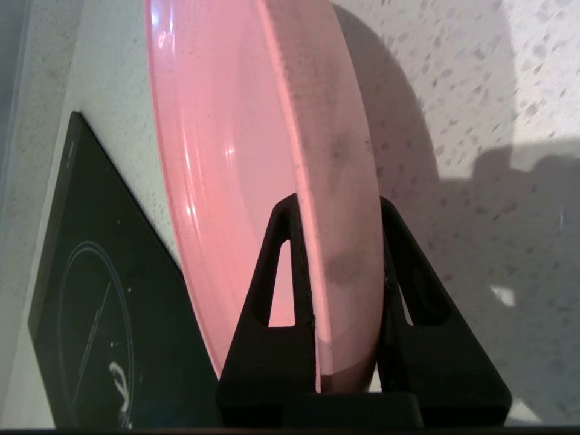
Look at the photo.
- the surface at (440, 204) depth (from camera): 5.9 inches
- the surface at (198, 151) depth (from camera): 9.1 inches
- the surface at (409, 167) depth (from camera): 6.3 inches
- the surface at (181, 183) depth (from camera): 9.4 inches
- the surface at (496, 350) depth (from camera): 5.3 inches
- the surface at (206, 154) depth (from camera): 9.0 inches
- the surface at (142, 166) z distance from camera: 13.3 inches
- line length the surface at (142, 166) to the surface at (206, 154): 5.3 inches
